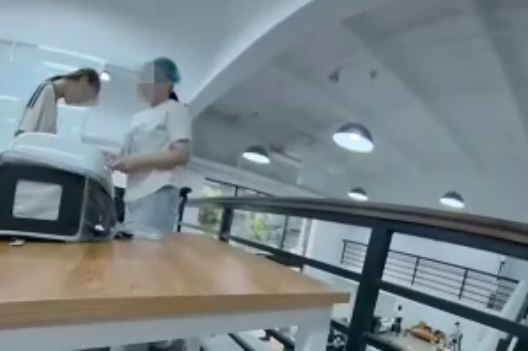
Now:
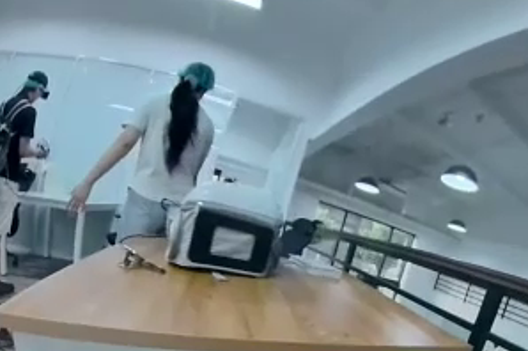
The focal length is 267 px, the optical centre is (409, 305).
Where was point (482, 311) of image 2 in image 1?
[369, 256]
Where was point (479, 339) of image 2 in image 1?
[368, 290]
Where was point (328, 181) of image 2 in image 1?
[214, 155]
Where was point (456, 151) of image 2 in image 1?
[351, 113]
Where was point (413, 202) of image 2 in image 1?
[309, 172]
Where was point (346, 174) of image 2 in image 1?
[233, 145]
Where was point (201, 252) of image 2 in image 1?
[3, 216]
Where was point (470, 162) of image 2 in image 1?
[364, 120]
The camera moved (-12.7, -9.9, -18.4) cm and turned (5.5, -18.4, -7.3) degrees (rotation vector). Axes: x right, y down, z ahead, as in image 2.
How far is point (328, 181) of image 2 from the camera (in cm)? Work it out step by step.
In image 1: (214, 155)
Lens distortion: too large to triangulate
Estimated depth: about 585.9 cm
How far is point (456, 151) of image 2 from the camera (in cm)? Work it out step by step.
In image 1: (351, 113)
Lens distortion: too large to triangulate
Estimated depth: about 492.8 cm
